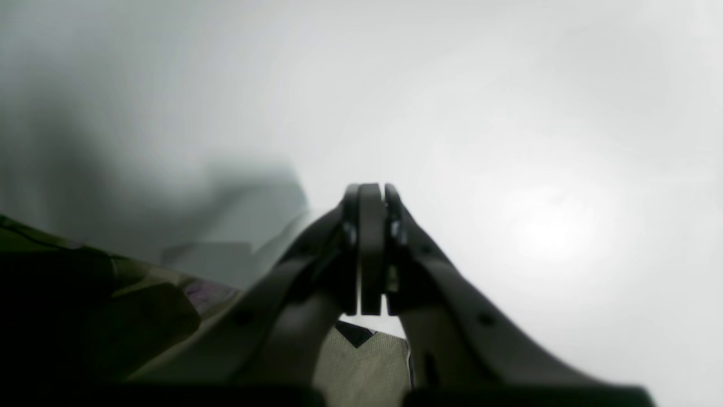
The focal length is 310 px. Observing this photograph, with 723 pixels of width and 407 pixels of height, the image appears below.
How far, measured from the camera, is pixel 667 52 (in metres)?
0.15

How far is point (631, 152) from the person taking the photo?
155 millimetres

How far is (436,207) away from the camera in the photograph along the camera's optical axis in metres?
0.16

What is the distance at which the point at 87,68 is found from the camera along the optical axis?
165 mm

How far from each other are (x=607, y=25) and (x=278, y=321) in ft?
0.66

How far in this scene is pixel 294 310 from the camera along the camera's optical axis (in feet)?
0.23

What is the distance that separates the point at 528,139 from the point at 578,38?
5.5cm

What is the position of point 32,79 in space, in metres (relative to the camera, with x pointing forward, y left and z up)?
(0.168, 0.188, 0.071)

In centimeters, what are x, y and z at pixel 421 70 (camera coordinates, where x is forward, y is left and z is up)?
(15.7, -2.8, 6.9)

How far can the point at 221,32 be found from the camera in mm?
160

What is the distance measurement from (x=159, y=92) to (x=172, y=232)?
7.6 cm

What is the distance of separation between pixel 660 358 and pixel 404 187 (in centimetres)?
17.0

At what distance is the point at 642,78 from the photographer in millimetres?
152

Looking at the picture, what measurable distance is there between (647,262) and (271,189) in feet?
0.66

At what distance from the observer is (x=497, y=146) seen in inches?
6.20

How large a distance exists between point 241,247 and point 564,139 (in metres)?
0.18

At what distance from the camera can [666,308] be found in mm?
161

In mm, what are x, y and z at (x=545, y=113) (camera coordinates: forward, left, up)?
(155, -90, 47)
